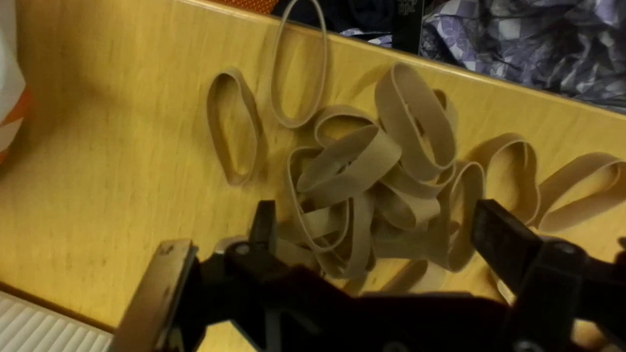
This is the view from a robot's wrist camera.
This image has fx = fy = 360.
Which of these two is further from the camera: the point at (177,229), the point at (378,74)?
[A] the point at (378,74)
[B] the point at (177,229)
B
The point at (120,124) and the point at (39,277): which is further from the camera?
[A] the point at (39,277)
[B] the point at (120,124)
A
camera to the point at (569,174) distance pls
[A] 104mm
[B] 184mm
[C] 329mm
B
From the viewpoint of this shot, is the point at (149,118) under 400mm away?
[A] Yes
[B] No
A
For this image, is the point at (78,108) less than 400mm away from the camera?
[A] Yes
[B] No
A
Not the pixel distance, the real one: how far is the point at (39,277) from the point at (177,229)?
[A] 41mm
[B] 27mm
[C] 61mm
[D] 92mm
D
